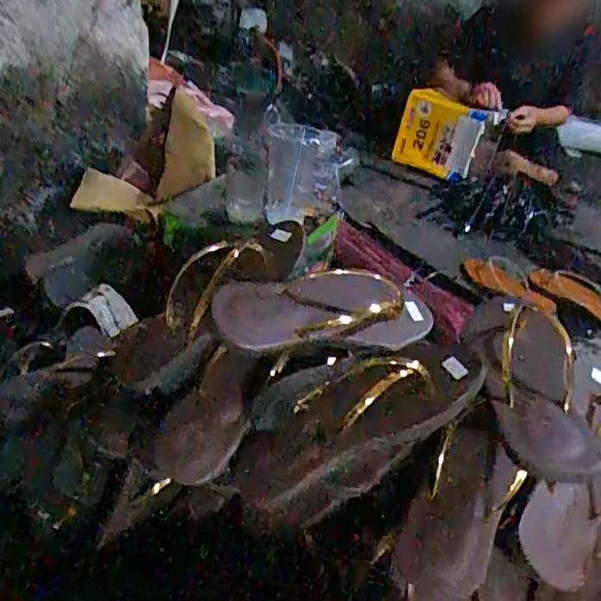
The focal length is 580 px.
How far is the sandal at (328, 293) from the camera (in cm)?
53.5
